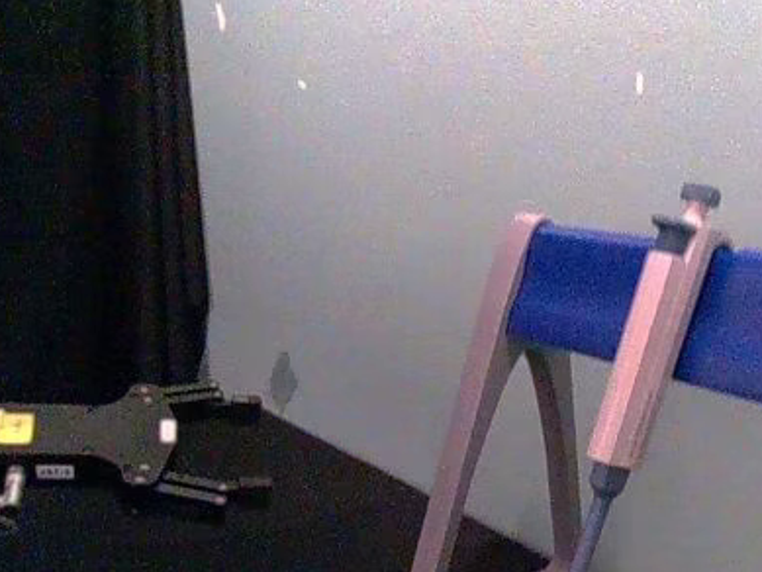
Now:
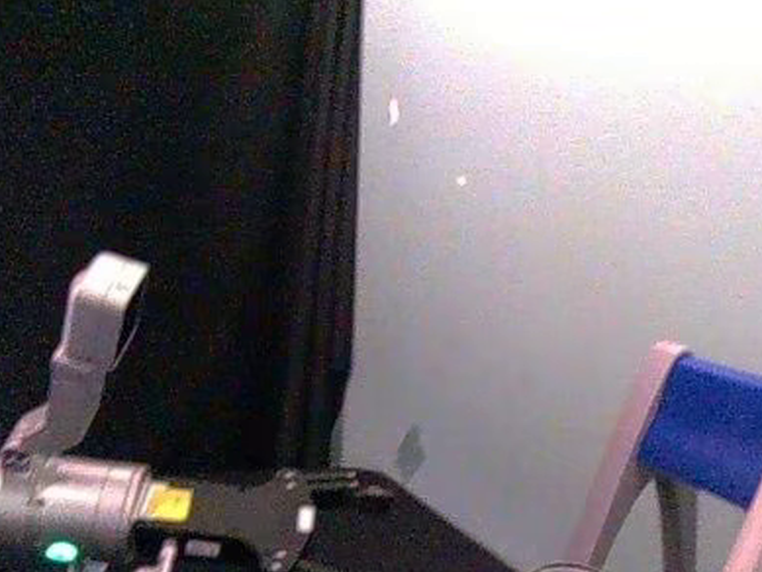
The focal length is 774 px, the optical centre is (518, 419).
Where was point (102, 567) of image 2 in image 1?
out of view
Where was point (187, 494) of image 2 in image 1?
[28, 417]
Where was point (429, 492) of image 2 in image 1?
[304, 418]
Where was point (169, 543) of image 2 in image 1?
[14, 470]
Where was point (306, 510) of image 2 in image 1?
[167, 422]
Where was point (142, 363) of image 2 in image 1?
out of view
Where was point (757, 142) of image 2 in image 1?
[595, 6]
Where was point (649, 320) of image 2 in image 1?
[507, 205]
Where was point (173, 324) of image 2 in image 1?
out of view
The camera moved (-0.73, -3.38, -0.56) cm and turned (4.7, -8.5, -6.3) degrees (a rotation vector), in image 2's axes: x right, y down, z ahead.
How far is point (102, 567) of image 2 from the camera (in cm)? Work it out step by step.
Match in image 1: out of view, so can't triangulate
Depth ≈ 44.6 cm
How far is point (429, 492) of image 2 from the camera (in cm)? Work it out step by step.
Match in image 1: (304, 418)
Lens distortion: small
Corrected for the turn = (304, 418) rotated by (-4.7, 8.5, 6.3) degrees = (421, 464)
Shift in y = 464 - 492 = -28 px
Pixels from centre = 464 - 419 = 45 px
Depth = (focal length * move down - pixels from centre * move ahead) / shift = (774 * (-3.38) - 45 * (-0.56)) / (-28) = (-2616.12 - (-25.2)) / (-28) = -2590.92 / (-28) = 92.5 cm
